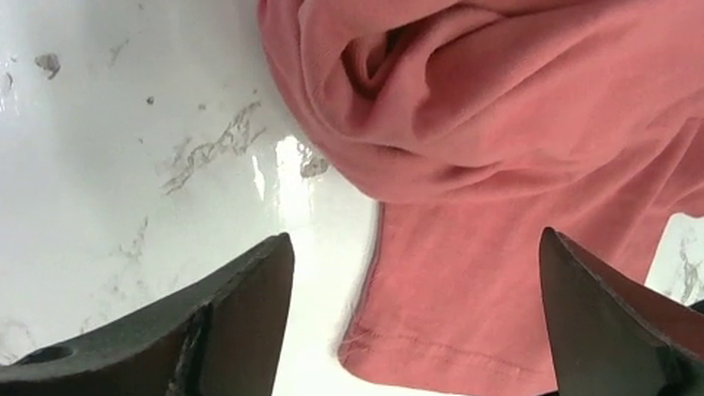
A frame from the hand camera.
**Question:** Do you know how far the fingertips are from the cloth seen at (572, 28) in cm?
**Answer:** 9.0 cm.

